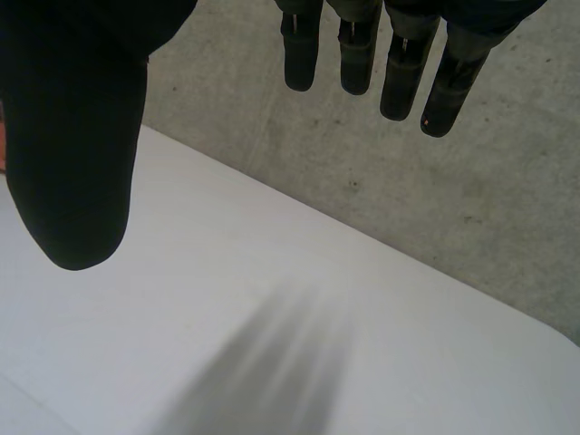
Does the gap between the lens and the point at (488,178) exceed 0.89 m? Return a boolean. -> False
